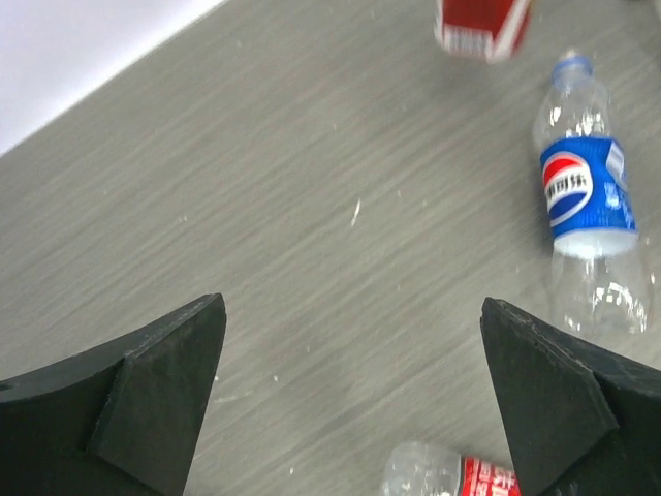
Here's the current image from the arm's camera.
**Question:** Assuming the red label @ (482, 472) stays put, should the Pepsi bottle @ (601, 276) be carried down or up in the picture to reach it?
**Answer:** Down

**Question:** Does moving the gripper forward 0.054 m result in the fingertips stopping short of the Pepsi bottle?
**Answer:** Yes

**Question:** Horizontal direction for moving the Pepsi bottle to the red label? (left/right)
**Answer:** Left

